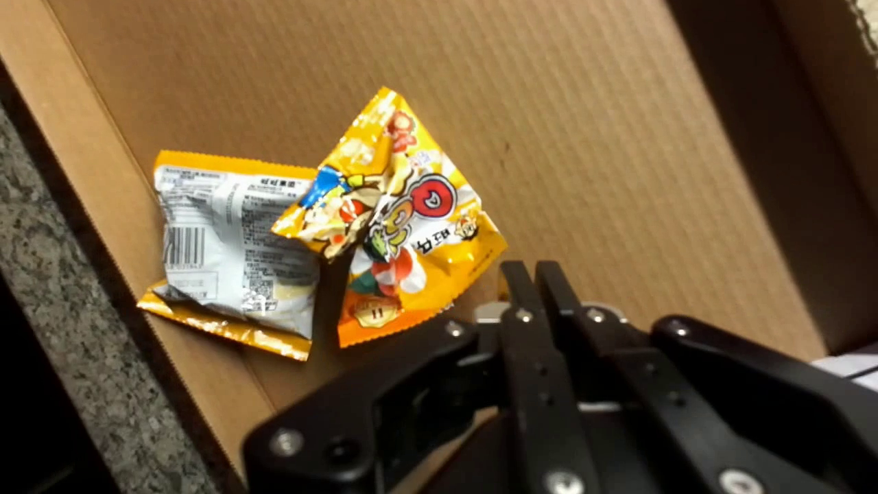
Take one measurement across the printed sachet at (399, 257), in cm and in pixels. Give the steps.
Actual size ≈ 8.5 cm
Edge pixels: (324, 159), (441, 311)
Apparent size = √((441 - 324)² + (311 - 159)²) = 192 px
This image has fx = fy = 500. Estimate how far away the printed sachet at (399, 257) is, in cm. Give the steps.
Distance = focal length · actual size / apparent size = 500 · 8.5 / 192 = 22.1 cm
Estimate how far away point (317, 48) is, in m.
0.257
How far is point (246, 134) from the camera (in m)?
0.275
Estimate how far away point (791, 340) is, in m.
0.224
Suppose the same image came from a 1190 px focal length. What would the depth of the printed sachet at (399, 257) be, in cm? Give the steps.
Distance = focal length · actual size / apparent size = 1190 · 8.5 / 192 = 52.7 cm
